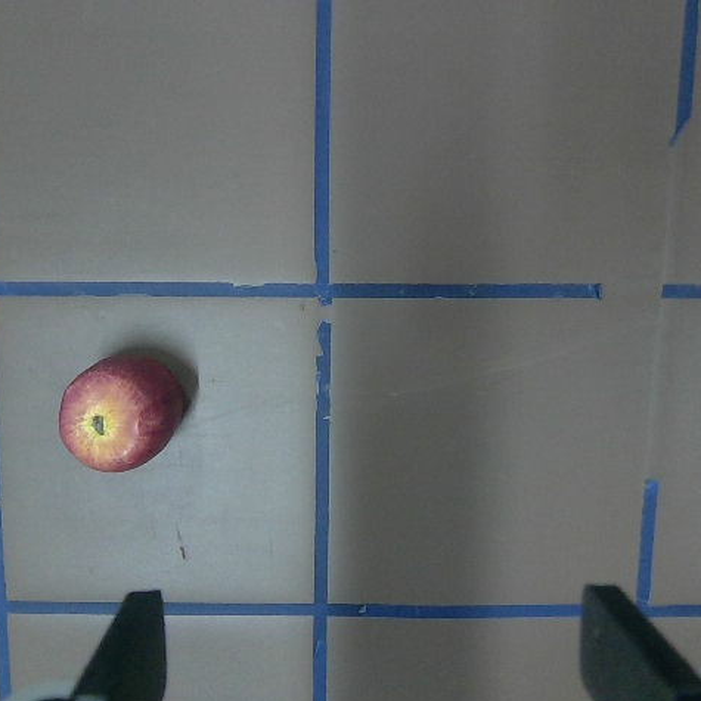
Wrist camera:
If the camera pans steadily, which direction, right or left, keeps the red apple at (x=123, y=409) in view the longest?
Left.
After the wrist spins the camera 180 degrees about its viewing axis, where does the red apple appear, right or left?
Right.
